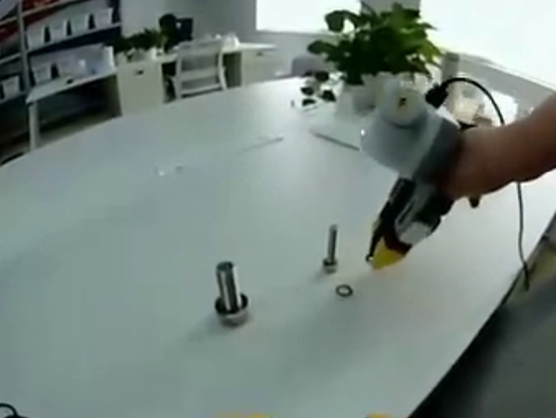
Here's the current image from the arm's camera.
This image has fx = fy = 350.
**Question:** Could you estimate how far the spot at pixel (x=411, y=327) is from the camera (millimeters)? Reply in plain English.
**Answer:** Along the camera's viewing axis, the spot at pixel (x=411, y=327) is 332 mm out.

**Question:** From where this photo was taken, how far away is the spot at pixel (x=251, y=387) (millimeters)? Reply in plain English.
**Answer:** Seen from the camera, the spot at pixel (x=251, y=387) lies at a depth of 283 mm.

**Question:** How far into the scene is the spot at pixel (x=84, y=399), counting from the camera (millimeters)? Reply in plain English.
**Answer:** The spot at pixel (x=84, y=399) appears at a camera distance of 265 mm.

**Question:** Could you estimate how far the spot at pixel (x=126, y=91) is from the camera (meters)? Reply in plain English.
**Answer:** From where the picture was taken, the spot at pixel (x=126, y=91) is about 2.905 m away.

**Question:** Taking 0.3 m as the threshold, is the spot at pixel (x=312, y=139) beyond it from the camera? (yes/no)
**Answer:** Yes.

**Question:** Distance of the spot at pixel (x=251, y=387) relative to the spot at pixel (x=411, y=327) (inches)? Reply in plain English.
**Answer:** The direct distance between the spot at pixel (x=411, y=327) and the spot at pixel (x=251, y=387) works out to 7.0 in.

